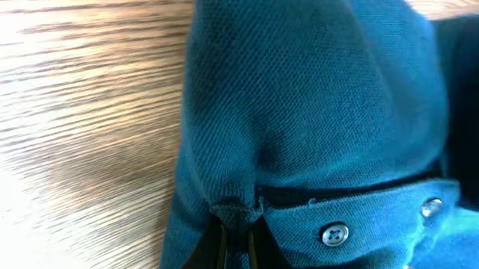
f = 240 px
The button measures 1.2 cm across.
The z-distance from the camera to the button is 10.0 cm.
